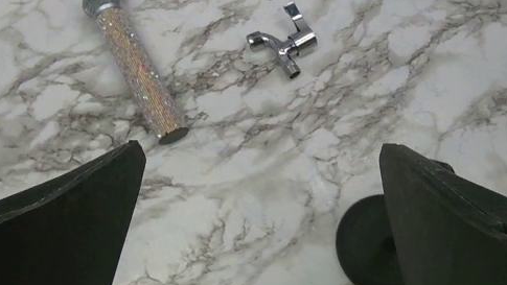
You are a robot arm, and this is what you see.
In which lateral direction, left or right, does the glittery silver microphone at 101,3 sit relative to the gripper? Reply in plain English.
To grasp the glittery silver microphone at 101,3, the jaws have to slide left.
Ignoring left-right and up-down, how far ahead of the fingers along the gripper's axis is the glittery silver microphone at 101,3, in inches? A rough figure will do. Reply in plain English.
The along-axis distance from the fingertips to the glittery silver microphone at 101,3 works out to 14 inches.
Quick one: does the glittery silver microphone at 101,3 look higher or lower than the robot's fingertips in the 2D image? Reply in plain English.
The glittery silver microphone at 101,3 is higher in the 2D image.
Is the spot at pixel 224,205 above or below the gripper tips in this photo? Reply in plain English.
The spot at pixel 224,205 appears below the gripper tips in the photo.
